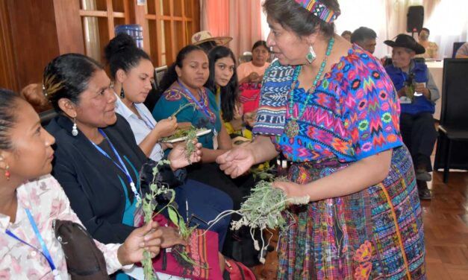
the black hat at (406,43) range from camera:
449 cm
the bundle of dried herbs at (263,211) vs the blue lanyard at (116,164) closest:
the bundle of dried herbs
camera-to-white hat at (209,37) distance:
483 cm
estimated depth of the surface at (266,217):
228 cm
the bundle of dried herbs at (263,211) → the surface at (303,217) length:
26 cm
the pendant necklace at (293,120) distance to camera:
239 cm
